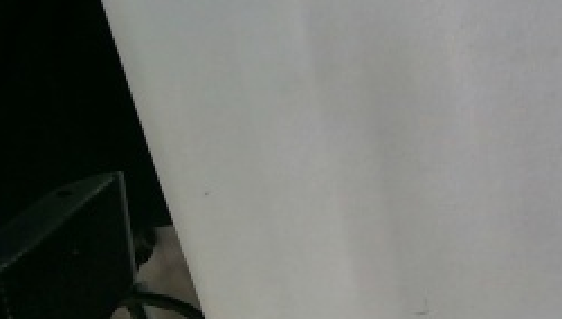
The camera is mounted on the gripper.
What's the z-distance of the point at (437, 122) from the camera? Give it in cm. -> 19.4 cm
depth of the point at (21, 77)
Give it in cm. -> 32.0 cm
Can you estimate how far the point at (437, 122) is from the point at (306, 297)? Give it in cm. -> 9.7 cm
From the viewpoint of this shot, is the point at (270, 185) under 14 cm away? Return a boolean. -> False
Estimate how far from the lens the point at (497, 192) is. Give it in cm. -> 19.5 cm
Which one's further back, the point at (73, 225) or the point at (306, 297)? -> The point at (306, 297)
What's the distance from my viewpoint to the point at (205, 126)? Give it in cm. -> 21.4 cm
